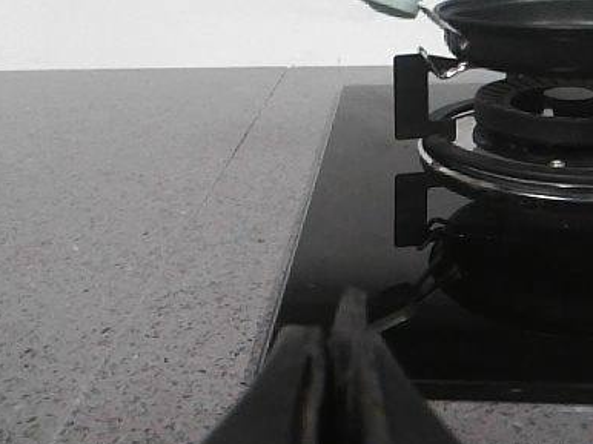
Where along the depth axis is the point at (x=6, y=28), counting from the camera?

755 millimetres

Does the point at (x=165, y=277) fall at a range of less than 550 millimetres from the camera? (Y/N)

Y

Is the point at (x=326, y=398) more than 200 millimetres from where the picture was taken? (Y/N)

N

